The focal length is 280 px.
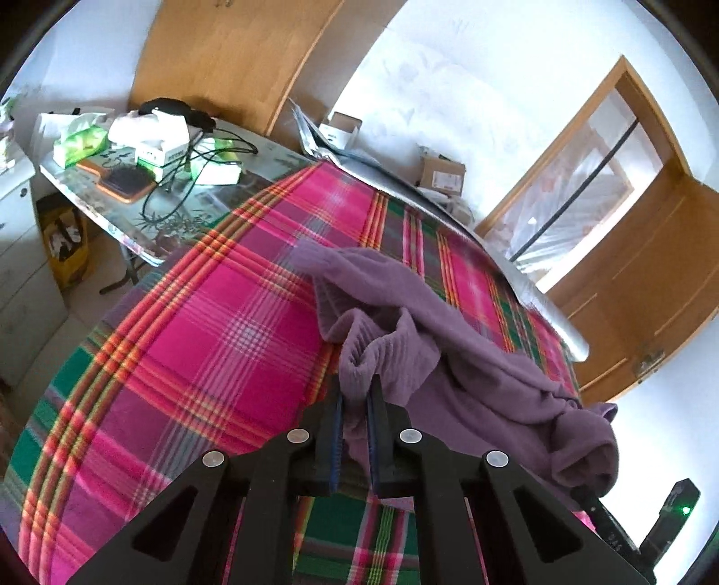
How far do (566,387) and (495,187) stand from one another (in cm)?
107.7

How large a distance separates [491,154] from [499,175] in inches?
4.58

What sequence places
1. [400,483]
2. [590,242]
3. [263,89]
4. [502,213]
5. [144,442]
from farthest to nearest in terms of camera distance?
1. [590,242]
2. [502,213]
3. [263,89]
4. [144,442]
5. [400,483]

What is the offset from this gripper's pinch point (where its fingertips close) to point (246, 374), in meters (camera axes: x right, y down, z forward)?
(-0.077, 0.010, 0.048)

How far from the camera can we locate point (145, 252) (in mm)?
312

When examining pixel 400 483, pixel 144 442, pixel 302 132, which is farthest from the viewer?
pixel 302 132

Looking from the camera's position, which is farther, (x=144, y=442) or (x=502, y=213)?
(x=502, y=213)

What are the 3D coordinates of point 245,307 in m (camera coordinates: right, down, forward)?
(-0.090, -0.002, 0.209)

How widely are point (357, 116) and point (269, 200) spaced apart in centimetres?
113.5

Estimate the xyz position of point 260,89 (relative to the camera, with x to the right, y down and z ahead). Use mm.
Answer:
(-305, -687, 625)

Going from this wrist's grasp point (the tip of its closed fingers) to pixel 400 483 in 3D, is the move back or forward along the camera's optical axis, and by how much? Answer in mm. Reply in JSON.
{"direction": "back", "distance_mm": 66}

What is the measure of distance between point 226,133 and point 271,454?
0.84 metres

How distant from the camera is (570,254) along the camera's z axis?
1.50 metres

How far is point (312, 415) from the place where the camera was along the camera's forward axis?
9.4 cm

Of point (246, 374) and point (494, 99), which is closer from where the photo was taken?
point (246, 374)

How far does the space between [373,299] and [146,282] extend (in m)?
0.18

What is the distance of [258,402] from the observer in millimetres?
171

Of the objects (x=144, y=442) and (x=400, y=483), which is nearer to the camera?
(x=400, y=483)

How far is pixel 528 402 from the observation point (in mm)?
230

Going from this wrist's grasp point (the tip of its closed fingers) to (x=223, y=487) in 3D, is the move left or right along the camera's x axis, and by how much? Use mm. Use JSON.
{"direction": "left", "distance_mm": 36}

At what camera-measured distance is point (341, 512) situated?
0.486ft

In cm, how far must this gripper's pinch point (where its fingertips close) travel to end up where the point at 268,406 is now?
7.9

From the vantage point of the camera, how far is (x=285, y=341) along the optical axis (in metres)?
0.21

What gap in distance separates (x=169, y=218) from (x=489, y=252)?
600mm

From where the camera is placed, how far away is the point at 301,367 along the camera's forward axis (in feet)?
0.67

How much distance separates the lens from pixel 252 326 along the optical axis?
20.4 cm

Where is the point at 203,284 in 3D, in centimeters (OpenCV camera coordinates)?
(-12.5, -2.0, 20.0)
